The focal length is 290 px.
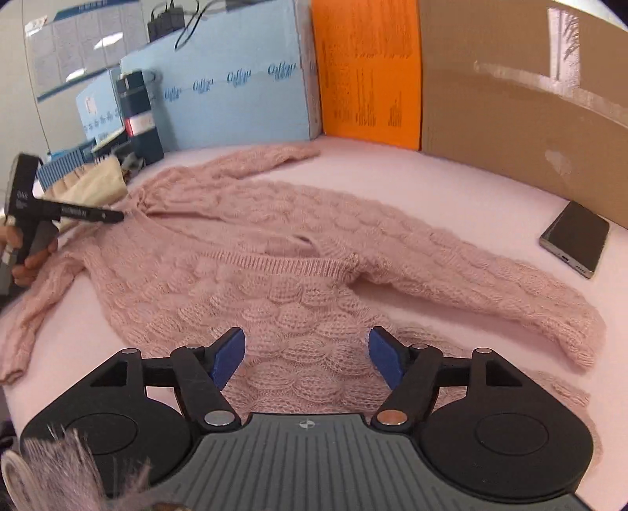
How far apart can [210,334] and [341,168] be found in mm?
305

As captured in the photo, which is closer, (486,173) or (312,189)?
(312,189)

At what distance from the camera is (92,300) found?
8.72 inches

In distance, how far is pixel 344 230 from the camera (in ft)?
0.814

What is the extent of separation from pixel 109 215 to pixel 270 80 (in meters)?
0.354

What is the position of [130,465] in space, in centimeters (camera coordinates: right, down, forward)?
(-3.4, 3.8, 3.8)

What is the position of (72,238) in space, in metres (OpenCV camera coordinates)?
(-0.336, -0.037, 0.317)

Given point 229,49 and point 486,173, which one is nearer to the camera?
point 486,173

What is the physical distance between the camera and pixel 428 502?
33 mm

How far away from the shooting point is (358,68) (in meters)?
0.410

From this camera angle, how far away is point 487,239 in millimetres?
245

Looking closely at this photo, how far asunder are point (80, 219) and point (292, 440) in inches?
15.06

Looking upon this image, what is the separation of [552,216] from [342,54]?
0.413 m

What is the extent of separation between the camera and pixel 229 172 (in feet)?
1.278

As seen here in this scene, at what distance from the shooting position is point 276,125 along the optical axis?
507 millimetres

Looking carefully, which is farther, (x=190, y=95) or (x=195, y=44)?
(x=190, y=95)

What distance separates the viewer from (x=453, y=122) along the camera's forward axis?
1.177ft
